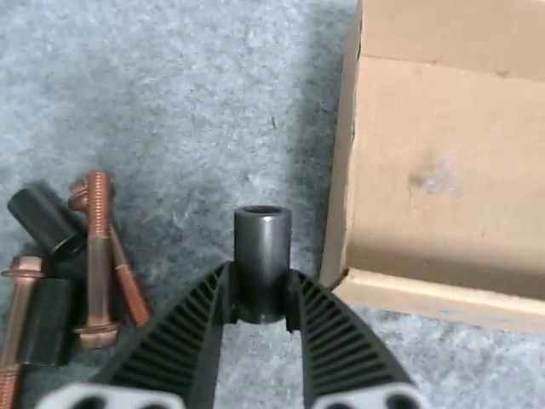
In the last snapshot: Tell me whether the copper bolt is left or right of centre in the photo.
left
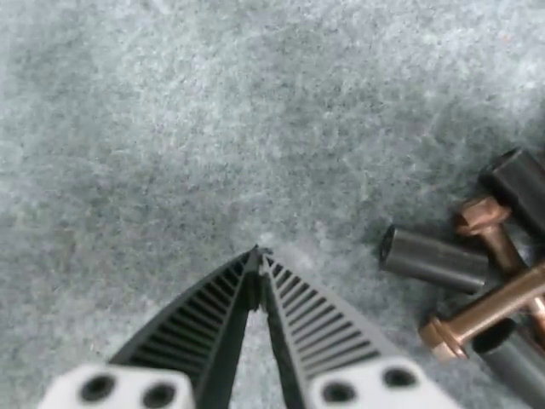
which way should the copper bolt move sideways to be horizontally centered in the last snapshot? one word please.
left
